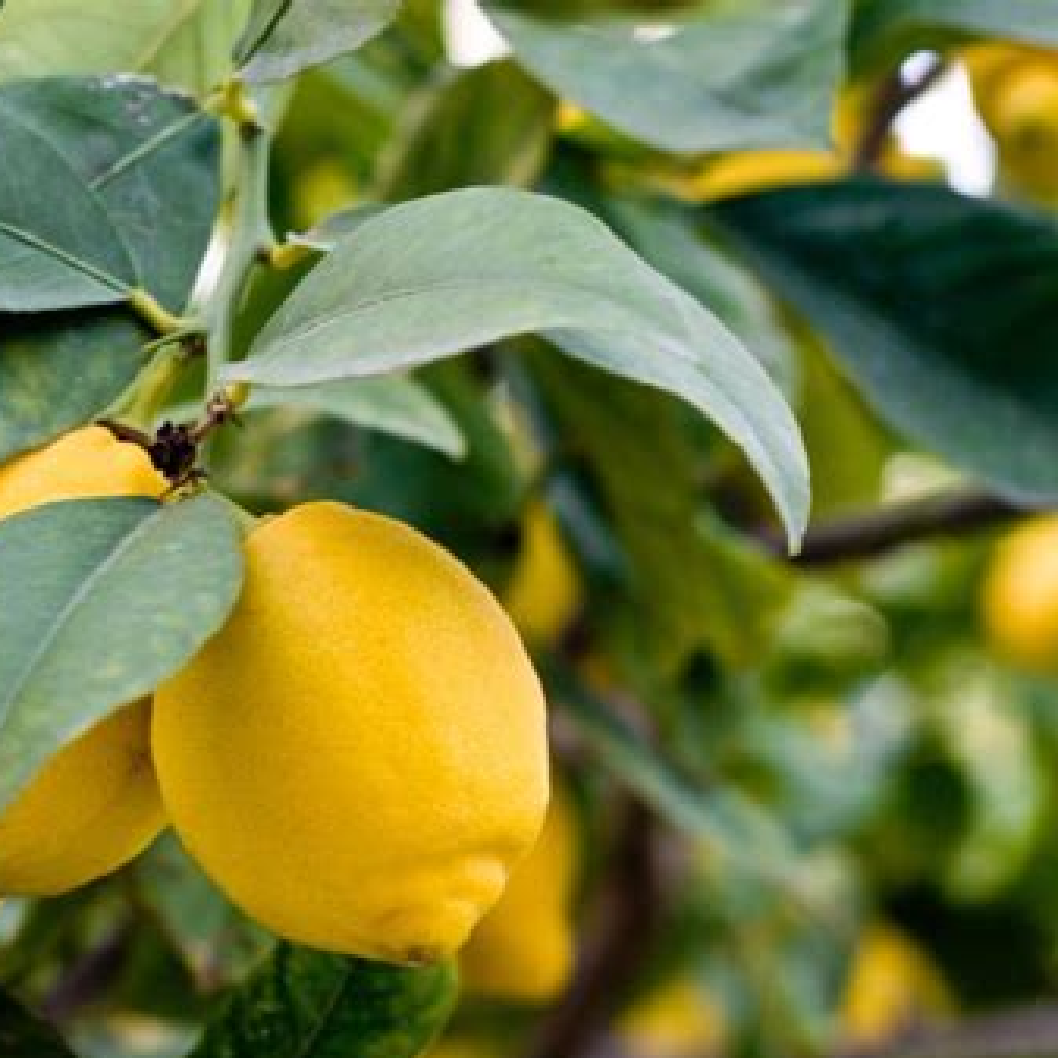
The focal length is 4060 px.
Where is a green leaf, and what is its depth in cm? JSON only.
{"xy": [522, 290], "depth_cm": 61.3}
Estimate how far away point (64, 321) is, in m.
0.688
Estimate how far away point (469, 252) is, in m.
0.630
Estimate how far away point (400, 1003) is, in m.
0.753
